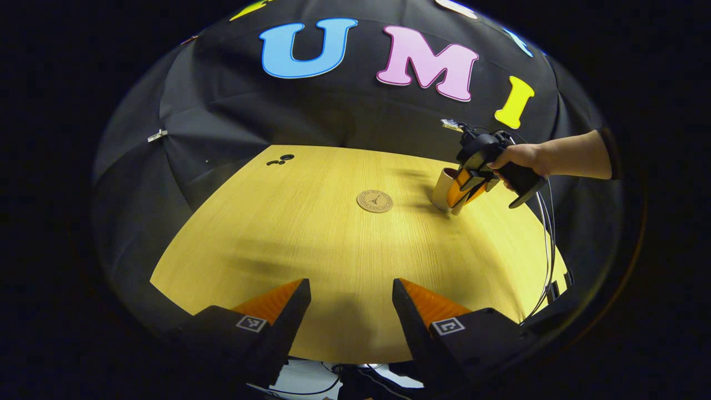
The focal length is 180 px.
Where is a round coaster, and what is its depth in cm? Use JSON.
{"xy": [374, 200], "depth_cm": 43.9}
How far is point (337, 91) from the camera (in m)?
0.497
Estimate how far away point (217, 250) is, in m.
0.263
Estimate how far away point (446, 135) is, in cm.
60.6
